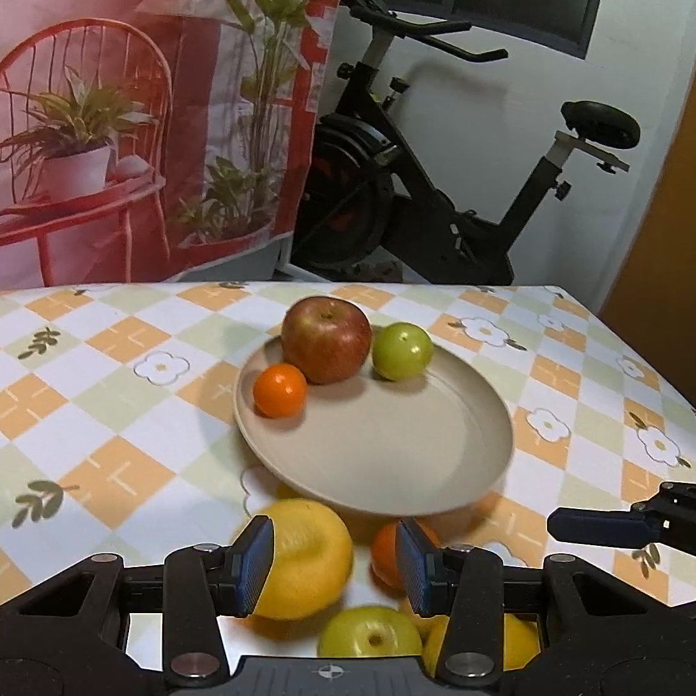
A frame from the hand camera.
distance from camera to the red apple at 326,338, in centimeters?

~31.8 cm

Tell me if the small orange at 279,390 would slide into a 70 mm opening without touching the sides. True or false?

true

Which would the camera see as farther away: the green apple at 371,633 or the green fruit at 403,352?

the green fruit

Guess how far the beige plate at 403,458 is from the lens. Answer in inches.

~12.4 in

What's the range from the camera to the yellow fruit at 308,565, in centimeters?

~19.6 cm

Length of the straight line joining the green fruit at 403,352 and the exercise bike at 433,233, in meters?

~1.037 m

